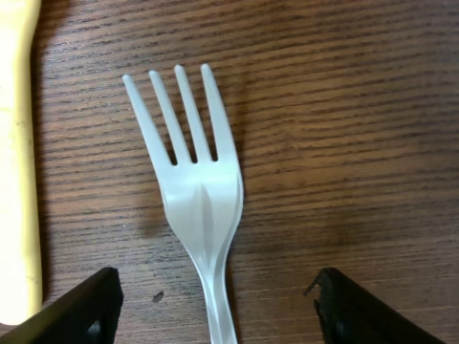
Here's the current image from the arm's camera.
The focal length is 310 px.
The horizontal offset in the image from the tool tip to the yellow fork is 6.0 centimeters left.
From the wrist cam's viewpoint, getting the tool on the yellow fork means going up.
